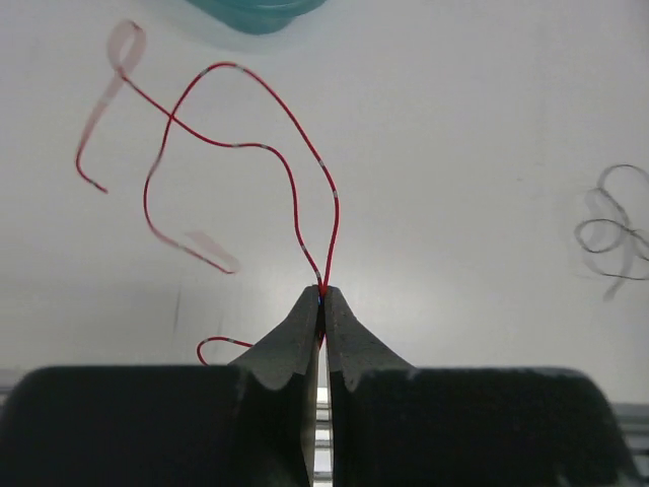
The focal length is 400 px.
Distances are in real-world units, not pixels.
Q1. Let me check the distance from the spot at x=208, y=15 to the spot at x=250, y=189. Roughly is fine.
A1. Looks like 0.19 m.

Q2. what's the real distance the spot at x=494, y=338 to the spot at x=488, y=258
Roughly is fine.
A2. About 0.09 m, straight-line.

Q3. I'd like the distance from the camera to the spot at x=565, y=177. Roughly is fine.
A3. It's about 0.45 m away.

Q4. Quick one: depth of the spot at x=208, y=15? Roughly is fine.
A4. About 0.41 m.

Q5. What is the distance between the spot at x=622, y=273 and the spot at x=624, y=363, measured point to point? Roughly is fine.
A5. ~0.11 m

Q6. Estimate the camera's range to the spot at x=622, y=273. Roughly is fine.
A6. Maybe 0.45 m.

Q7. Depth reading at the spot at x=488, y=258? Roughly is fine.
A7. Around 0.43 m.

